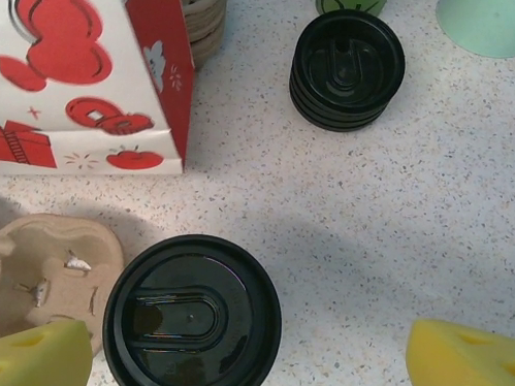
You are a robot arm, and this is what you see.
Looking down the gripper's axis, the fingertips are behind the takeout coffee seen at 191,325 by 76 millimetres.
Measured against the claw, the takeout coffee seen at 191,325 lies left.
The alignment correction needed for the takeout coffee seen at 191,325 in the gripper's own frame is 26 millimetres to the left and 72 millimetres down.
